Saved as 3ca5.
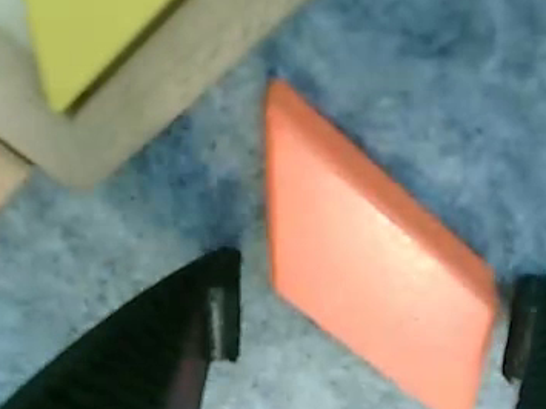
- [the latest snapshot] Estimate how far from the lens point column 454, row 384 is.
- 11.9 cm.
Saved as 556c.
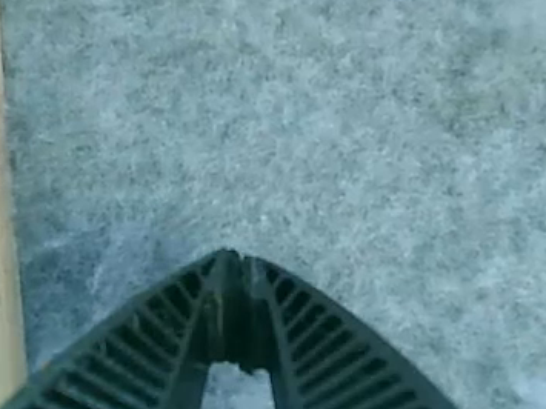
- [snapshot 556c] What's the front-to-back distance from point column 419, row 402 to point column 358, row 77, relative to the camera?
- 7.5 cm.
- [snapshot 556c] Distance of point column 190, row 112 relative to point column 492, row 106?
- 7.3 cm.
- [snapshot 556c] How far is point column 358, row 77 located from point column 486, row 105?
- 3.1 cm.
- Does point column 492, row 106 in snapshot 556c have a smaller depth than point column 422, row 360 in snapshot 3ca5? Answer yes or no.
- No.
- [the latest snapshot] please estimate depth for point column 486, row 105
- 16.5 cm.
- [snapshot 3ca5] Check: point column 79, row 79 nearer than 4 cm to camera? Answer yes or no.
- No.
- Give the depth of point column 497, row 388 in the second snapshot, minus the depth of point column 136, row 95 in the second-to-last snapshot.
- 5.9 cm.
